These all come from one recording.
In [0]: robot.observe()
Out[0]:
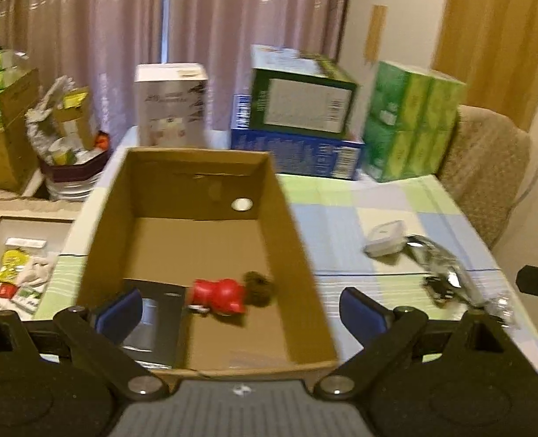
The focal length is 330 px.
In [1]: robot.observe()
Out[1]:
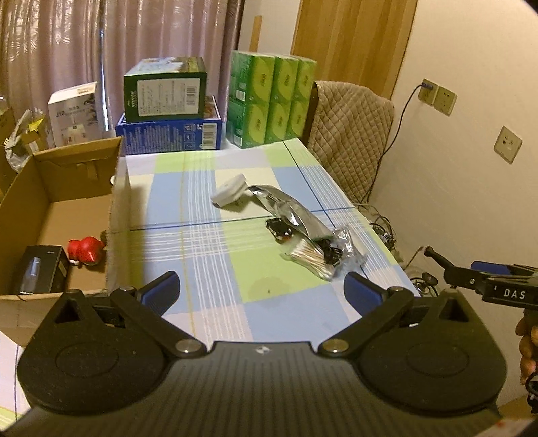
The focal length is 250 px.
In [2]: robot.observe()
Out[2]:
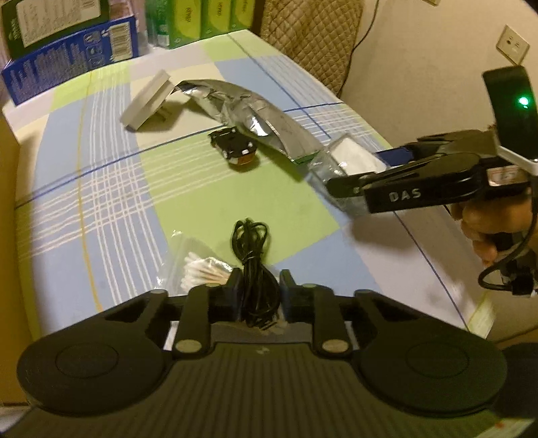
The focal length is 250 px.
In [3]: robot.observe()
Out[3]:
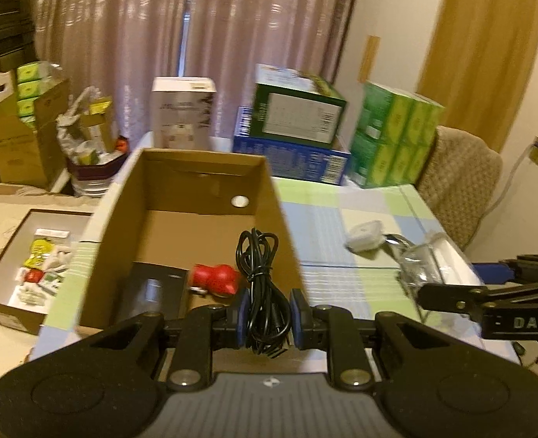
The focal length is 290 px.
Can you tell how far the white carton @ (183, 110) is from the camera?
57.7 centimetres, roughly.

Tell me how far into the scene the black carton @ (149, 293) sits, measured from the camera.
About 32.7 centimetres from the camera.

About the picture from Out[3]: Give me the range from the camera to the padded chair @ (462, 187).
It's roughly 89.1 centimetres from the lens.

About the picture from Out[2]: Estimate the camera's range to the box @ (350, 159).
It's roughly 22.5 centimetres from the lens.

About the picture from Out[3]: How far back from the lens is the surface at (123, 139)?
114.3 centimetres, roughly.

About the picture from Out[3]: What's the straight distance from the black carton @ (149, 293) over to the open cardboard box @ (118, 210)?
I get 11.0 centimetres.

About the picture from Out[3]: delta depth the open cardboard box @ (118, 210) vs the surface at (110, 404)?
The gap is 28.7 centimetres.

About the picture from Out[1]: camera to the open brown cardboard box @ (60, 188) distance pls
Its depth is about 40.1 centimetres.

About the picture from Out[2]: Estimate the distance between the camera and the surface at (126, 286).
About 17.3 centimetres.

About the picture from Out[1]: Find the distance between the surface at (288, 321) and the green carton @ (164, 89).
Somewhere around 54.6 centimetres.

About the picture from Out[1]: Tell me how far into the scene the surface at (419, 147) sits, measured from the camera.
82.7 centimetres, roughly.

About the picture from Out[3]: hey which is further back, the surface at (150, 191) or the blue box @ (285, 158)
That would be the blue box @ (285, 158).

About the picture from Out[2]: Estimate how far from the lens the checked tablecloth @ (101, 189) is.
About 21.5 centimetres from the camera.

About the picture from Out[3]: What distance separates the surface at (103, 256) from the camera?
Close to 27.4 centimetres.

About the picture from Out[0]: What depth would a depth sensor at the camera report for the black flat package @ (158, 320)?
The black flat package @ (158, 320) sits about 32.1 centimetres away.

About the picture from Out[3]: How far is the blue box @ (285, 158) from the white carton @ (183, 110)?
It comes to 25.6 centimetres.

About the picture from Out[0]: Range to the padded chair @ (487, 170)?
Roughly 87.4 centimetres.

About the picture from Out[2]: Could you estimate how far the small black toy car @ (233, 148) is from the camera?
About 23.9 centimetres.

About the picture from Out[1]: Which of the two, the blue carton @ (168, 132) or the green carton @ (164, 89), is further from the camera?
The blue carton is the farther one.

